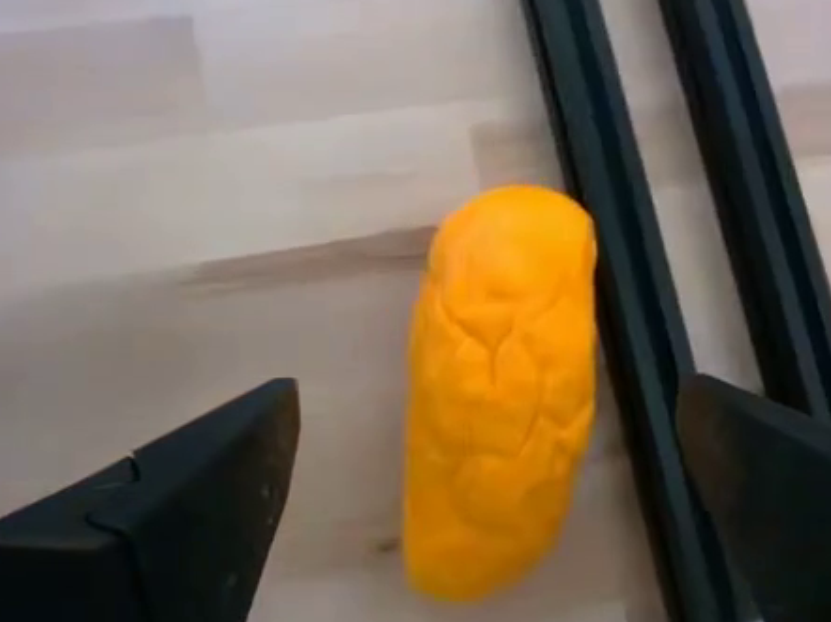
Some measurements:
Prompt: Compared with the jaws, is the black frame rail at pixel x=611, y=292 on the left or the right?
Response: Right.

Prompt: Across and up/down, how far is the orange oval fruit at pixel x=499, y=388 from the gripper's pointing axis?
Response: Right 0.3 cm; down 2.1 cm.

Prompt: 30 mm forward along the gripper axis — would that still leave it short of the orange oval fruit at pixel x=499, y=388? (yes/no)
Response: Yes.

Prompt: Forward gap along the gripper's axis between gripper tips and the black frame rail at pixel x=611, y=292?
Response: 9.4 cm.

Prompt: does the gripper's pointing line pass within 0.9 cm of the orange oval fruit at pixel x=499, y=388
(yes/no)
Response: No.

